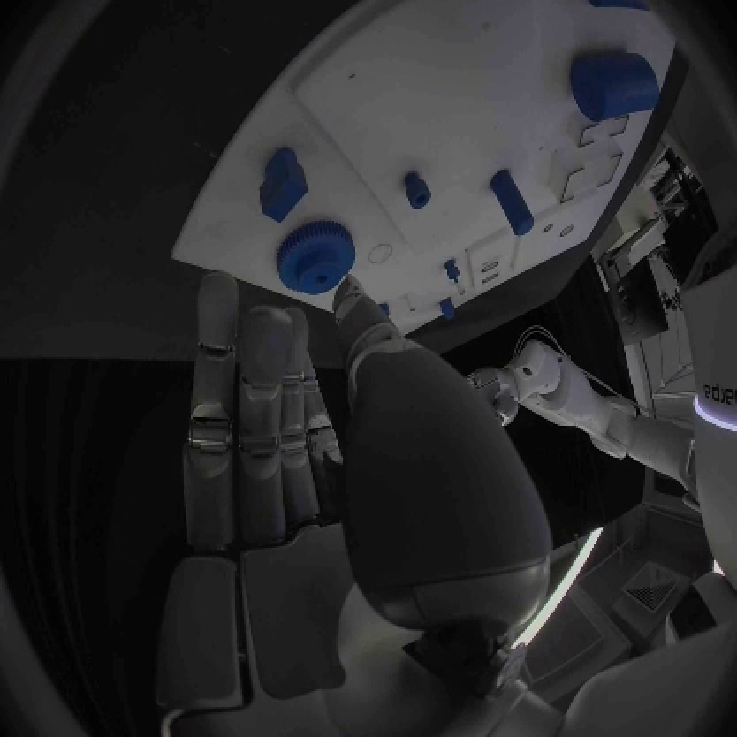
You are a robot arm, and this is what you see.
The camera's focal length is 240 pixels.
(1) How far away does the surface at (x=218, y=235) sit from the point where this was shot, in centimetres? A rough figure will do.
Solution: About 12 cm from the camera.
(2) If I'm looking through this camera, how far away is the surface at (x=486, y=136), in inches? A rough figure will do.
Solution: About 4 in.
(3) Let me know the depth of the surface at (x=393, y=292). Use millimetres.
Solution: 285 mm from the camera.
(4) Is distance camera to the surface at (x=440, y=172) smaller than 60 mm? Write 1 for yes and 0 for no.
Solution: 0
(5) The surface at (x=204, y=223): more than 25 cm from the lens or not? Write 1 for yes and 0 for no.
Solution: 0
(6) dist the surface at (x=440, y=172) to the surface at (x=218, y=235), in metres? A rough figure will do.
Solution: ~0.14 m
